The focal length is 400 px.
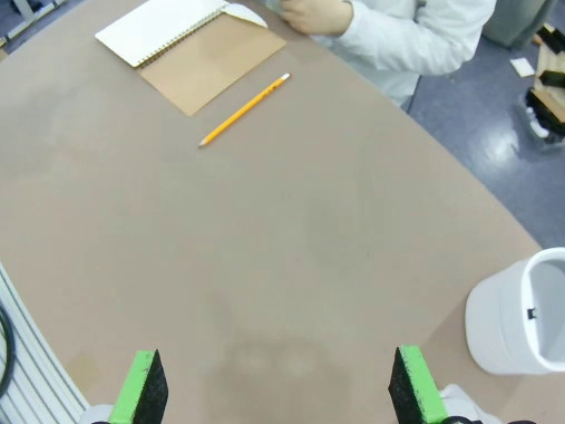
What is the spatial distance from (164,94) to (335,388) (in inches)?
18.87

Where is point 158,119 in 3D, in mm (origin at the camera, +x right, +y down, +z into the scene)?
(-181, -137, 569)

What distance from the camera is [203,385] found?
1.434 ft

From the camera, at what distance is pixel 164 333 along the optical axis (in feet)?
1.503

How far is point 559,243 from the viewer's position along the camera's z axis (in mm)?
1492

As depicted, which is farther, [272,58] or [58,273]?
[272,58]

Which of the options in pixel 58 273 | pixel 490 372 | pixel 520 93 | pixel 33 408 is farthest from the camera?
pixel 520 93

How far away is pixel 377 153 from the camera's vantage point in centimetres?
55.8

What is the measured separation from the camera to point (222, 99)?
1.915 ft

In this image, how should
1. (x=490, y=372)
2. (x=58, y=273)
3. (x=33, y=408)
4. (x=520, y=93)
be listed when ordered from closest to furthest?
1. (x=490, y=372)
2. (x=58, y=273)
3. (x=33, y=408)
4. (x=520, y=93)

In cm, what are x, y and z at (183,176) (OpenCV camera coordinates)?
(-13.3, -4.8, 53.5)

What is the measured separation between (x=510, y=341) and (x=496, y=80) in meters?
1.852

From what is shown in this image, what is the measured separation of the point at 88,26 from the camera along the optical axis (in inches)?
25.63

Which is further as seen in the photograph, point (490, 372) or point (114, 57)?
point (114, 57)

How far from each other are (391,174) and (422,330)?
0.215 m

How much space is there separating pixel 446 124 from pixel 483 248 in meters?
1.329

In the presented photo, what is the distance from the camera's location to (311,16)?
0.593 meters

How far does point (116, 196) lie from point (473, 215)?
1.625 feet

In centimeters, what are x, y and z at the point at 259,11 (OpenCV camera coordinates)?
(-4.1, -35.6, 66.0)

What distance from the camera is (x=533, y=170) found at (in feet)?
5.302

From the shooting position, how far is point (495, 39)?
1879 millimetres

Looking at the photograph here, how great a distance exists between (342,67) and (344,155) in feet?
0.540

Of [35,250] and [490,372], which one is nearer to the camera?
[490,372]
